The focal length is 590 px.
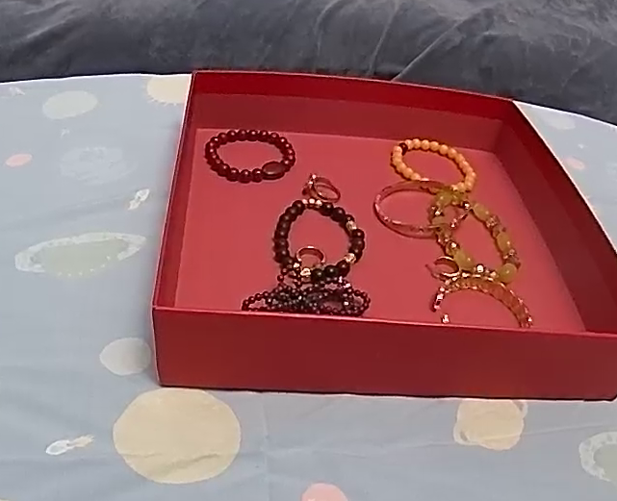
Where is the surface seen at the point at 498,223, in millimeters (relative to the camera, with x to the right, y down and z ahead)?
(123, -20, 372)

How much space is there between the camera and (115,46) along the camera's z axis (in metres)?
0.839

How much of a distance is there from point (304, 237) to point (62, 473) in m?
0.190

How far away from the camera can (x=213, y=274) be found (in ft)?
1.019

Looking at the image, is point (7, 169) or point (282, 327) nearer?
point (282, 327)

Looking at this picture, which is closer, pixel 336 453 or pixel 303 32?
pixel 336 453

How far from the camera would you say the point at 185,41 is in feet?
2.806

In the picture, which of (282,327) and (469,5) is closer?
(282,327)

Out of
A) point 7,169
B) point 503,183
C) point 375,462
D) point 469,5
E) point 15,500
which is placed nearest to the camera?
point 15,500

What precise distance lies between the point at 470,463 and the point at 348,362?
0.072 m

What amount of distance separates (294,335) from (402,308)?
9.5cm

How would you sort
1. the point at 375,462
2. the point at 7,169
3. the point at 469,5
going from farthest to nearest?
the point at 469,5 → the point at 7,169 → the point at 375,462

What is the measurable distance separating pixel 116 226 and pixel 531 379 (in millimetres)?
241

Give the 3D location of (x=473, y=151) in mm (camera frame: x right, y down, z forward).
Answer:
(130, -80, 451)

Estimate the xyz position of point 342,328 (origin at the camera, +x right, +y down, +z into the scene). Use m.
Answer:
(0.013, 0.030, 0.232)

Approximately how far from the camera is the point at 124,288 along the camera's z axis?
298 mm

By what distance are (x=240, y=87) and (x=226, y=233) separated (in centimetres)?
12.9

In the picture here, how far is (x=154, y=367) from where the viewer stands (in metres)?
0.260

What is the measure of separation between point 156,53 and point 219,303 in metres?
0.674

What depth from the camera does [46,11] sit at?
830 millimetres

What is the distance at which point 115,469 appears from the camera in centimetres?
21.7

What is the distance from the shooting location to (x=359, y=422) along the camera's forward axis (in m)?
0.252

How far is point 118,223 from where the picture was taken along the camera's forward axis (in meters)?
0.337
